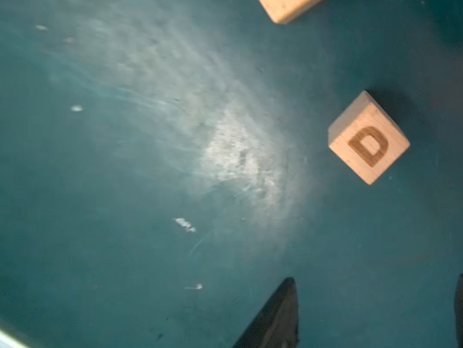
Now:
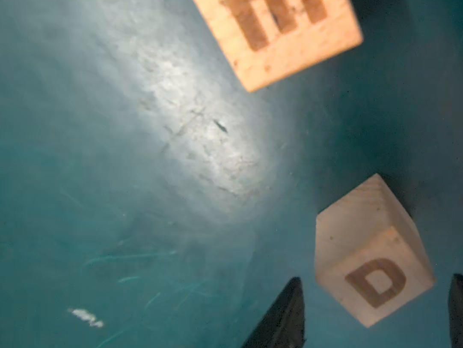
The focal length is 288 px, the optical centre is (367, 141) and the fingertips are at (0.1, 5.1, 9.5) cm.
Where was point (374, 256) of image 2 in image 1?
[363, 125]
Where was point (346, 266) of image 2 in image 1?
[346, 134]
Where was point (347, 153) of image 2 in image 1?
[342, 77]
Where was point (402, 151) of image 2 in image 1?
[379, 71]
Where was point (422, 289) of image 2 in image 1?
[402, 149]
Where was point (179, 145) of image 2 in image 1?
[234, 88]
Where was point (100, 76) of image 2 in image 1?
[185, 48]
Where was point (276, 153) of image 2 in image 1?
[296, 84]
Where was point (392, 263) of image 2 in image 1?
[376, 130]
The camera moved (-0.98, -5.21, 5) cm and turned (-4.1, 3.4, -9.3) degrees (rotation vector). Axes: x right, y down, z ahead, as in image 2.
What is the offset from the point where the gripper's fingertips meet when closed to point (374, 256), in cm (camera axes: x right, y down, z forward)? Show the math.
In image 1: (363, 125)
Lens distortion: small
With the camera's turn undone = (363, 125) rotated by (4.1, -3.4, 9.3) degrees = (350, 102)
Parallax in y = 102 - 256 = -154 px
Pixels from centre = 102 - 141 = -39 px
Depth = (focal length * move down - pixels from centre * move ahead) / parallax = (288 * (-5.21) - (-39) * 5) / (-154) = (-1500.48 - (-195)) / (-154) = -1305.48 / (-154) = 8.5 cm
Right of the camera ~ 0.2 cm
Down from the camera ~ 3.2 cm
From the fingertips = (right, down, depth) - fingertips = (0.2, 3.2, 8.5) - (0.1, 5.1, 9.5) = (0.1, -1.9, -1.0) cm
If I closed now, would that point be between the fingertips? no
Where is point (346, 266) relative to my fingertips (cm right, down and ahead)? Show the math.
In image 1: (346, 134)
Lens distortion: small
With the camera's turn undone = (346, 134) rotated by (4.1, -3.4, 9.3) degrees = (332, 109)
Parallax in y = 109 - 266 = -157 px
Pixels from centre = 109 - 141 = -32 px
Depth = (focal length * move down - pixels from centre * move ahead) / parallax = (288 * (-5.21) - (-32) * 5) / (-157) = (-1500.48 - (-160)) / (-157) = -1340.48 / (-157) = 8.5 cm
Right of the camera ~ -0.6 cm
Down from the camera ~ 3.5 cm
From the fingertips = (right, down, depth) - fingertips = (-0.6, 3.5, 8.5) - (0.1, 5.1, 9.5) = (-0.7, -1.6, -1.0) cm
If I closed now, would that point be between the fingertips? no
